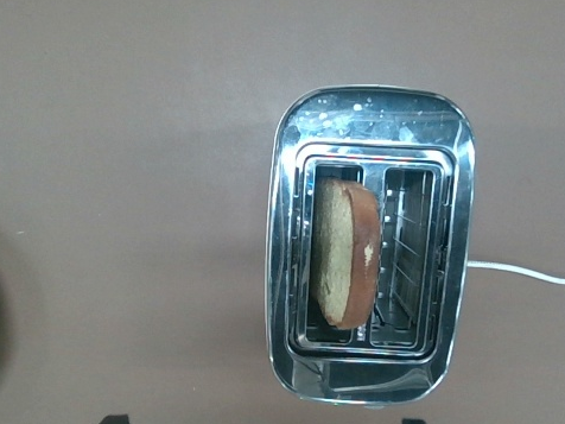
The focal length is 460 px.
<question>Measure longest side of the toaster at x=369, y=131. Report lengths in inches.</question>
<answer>Around 9.8 inches.</answer>
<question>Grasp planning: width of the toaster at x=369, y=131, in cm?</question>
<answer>Around 15.4 centimeters.</answer>
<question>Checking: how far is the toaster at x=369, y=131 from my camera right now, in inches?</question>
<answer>Around 13.1 inches.</answer>
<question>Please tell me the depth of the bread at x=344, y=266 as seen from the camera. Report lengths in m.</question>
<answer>Around 0.319 meters.</answer>
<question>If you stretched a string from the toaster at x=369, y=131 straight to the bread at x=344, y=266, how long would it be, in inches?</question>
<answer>Around 4.0 inches.</answer>
